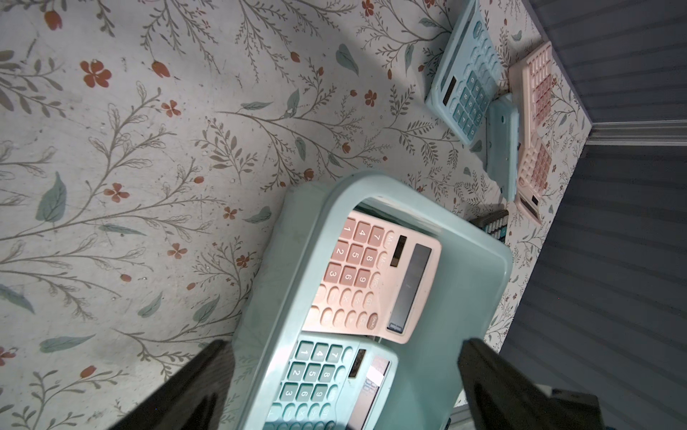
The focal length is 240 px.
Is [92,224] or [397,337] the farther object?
[397,337]

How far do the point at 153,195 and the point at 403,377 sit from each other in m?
0.309

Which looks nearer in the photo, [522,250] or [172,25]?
[172,25]

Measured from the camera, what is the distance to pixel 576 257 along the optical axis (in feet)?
1.986

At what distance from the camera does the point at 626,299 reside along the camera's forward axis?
525mm

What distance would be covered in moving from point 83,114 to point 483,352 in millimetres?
273

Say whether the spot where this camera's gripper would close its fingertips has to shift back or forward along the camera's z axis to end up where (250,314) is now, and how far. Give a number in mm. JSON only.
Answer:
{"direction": "forward", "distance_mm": 146}

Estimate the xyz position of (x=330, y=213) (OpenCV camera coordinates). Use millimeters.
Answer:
(-6, -1, 121)

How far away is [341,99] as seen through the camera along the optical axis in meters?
0.260

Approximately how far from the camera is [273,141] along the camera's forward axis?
0.237 m

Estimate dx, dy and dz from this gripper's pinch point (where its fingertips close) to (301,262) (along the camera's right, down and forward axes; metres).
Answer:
(-0.022, -0.027, 0.031)

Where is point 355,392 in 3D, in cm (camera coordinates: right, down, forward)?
(1.5, 19.3, 27.9)

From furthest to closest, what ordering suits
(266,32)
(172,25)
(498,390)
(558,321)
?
(558,321) > (266,32) > (172,25) > (498,390)

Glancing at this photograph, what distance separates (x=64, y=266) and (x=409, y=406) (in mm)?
340

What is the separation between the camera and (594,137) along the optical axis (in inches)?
24.43

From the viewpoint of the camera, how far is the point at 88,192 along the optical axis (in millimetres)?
182

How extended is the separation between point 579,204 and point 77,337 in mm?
946

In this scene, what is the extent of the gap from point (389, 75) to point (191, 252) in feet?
0.906

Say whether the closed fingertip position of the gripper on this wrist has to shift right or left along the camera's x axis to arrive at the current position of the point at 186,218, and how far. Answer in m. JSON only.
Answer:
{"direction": "left", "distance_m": 0.141}

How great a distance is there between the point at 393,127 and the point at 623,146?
0.686m

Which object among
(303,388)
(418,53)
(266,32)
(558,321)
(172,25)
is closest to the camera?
(172,25)

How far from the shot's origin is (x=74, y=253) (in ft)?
0.614

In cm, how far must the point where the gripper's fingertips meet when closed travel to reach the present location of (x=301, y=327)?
4.2

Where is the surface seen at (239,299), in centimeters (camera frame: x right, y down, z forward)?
(-11.1, 8.5, 25.9)

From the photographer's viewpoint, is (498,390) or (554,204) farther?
(554,204)

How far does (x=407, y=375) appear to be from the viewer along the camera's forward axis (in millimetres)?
277

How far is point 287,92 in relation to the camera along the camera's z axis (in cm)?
23.3
